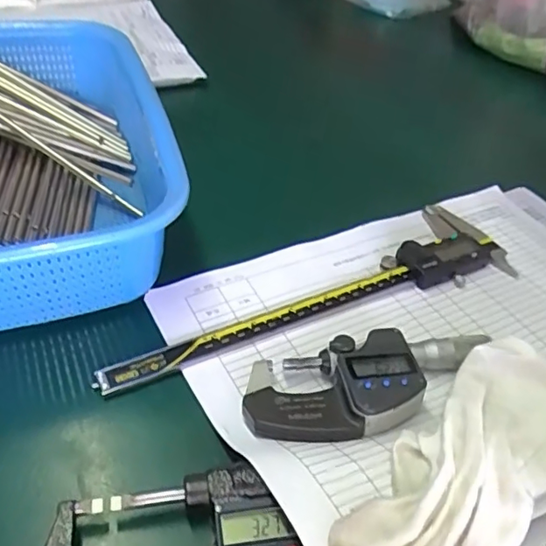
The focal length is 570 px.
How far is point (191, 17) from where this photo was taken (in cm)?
101.7

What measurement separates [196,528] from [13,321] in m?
0.150

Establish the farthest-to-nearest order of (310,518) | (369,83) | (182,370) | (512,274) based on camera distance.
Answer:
(369,83), (512,274), (182,370), (310,518)

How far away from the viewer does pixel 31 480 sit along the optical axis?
0.340 meters

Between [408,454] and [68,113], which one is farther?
[68,113]

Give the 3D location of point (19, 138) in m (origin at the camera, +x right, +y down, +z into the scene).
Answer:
(-0.183, -0.097, 0.410)

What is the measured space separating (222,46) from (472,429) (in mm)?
900

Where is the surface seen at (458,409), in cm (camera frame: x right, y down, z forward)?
(8.7, 6.4, 26.6)

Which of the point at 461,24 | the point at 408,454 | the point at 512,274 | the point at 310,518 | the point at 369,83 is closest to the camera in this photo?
the point at 310,518

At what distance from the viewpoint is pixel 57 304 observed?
12.36 inches

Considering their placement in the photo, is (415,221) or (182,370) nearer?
(182,370)

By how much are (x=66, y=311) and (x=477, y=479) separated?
228mm

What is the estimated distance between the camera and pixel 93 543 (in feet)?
0.833

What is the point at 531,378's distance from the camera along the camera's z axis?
12.06 inches

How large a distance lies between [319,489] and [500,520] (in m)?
0.074

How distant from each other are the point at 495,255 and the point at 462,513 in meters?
0.224

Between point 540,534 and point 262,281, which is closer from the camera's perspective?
point 540,534

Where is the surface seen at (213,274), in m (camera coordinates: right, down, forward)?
(-0.038, 0.001, 0.364)

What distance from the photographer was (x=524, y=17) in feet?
2.033

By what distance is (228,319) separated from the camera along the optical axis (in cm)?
34.3

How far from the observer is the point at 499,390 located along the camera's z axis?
299mm

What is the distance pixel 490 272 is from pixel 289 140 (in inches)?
26.87

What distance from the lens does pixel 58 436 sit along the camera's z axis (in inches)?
13.47
